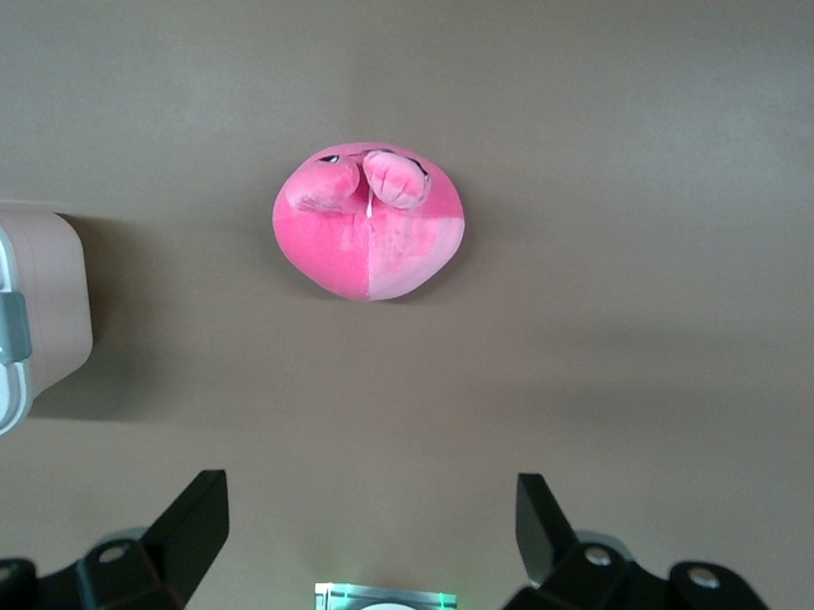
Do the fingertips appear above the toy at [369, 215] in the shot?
No.
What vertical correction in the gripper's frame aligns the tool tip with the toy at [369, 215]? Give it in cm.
Go 10.7 cm up.
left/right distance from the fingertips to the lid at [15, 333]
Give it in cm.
34.2 cm left, more or less.
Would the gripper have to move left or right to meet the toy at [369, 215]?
Hmm, left.
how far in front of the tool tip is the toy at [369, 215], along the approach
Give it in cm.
26.0 cm more.
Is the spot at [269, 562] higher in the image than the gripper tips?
No.
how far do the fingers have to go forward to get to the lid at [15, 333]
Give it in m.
Approx. 0.280 m.
